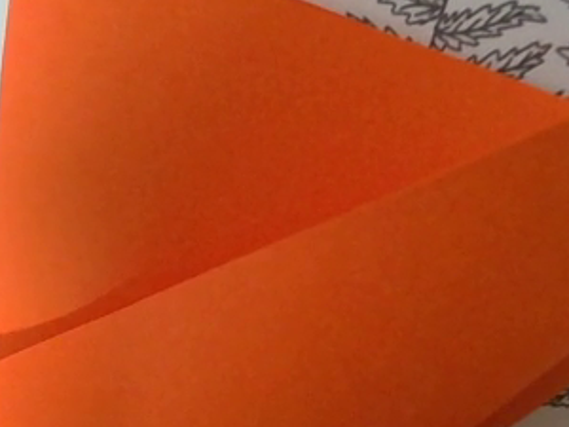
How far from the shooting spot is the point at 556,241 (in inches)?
2.69

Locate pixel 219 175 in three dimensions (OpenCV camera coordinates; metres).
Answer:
(-0.007, -0.004, 0.082)

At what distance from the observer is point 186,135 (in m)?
0.083

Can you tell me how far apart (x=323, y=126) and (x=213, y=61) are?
0.54 inches

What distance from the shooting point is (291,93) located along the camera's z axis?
7.7 cm

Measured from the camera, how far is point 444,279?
7.2 centimetres

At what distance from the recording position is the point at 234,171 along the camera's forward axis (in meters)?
0.082

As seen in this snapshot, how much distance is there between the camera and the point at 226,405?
8.3 centimetres

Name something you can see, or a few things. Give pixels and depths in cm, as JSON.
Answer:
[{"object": "paper", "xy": [317, 323], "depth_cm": 7.7}]

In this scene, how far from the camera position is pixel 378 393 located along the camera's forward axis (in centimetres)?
7.7

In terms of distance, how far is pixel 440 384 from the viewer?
0.246 ft

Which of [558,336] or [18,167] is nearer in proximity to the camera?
[558,336]

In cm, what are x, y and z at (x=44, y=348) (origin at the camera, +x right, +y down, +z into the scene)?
(-3.1, 1.7, 9.5)

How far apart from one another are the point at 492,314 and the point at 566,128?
1.8 centimetres

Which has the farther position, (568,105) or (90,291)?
(90,291)

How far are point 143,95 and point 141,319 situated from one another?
1.01 inches
